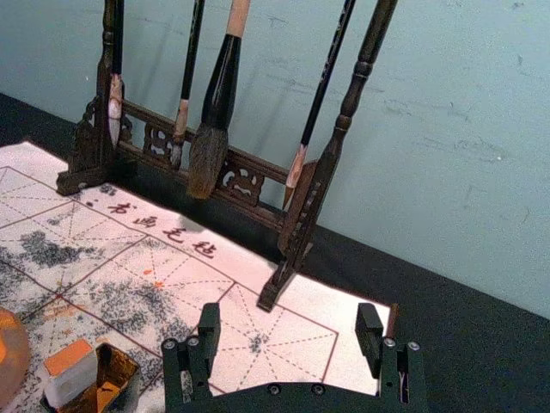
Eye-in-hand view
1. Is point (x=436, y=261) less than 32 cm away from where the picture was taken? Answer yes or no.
No
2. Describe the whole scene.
A carved dark wooden rack holding several brushes stands at the edge of a white mat with grid lines, Chinese characters and dark smudges. A small dark container with orange stains and a white and orange block are at the lower left, and two dark gripper jaws reach in from the bottom. Behind it all are a black surface and a pale blue-green wall.
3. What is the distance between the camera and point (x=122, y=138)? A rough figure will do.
39 cm
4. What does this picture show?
A dark wooden rack of hanging brushes stands on a white mat marked with grids and dark stains, with a gripper's jaws at the bottom edge.
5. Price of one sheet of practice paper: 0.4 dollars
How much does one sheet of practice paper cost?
One sheet of practice paper costs 0.4 dollars.
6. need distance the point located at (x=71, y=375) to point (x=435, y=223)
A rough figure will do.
37 cm
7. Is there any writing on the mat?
Yes, there are Chinese characters on the mat.
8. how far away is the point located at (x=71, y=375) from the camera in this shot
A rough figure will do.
14 cm
